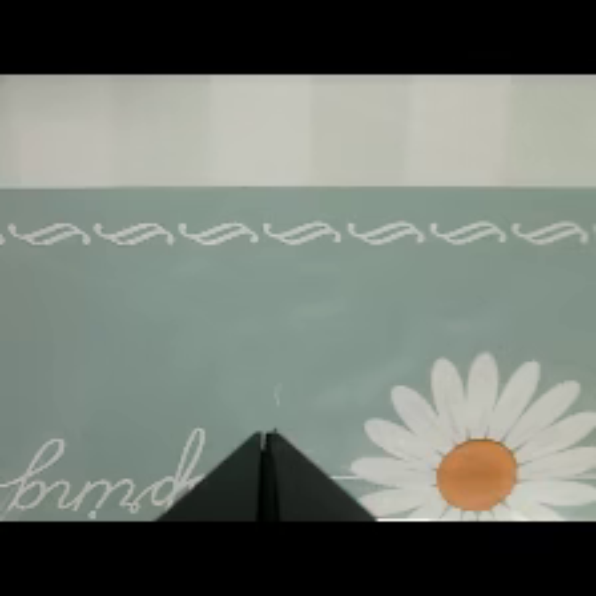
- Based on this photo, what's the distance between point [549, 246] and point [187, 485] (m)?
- Just about 0.202 meters.
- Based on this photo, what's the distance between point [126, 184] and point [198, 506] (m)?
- Just about 0.165 meters.
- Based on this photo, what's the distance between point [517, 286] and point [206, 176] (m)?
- Just about 0.147 meters.
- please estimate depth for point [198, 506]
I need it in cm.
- I'd say 13.8 centimeters.
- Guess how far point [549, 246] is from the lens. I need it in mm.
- 272 millimeters.
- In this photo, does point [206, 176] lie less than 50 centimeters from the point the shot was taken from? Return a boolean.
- true
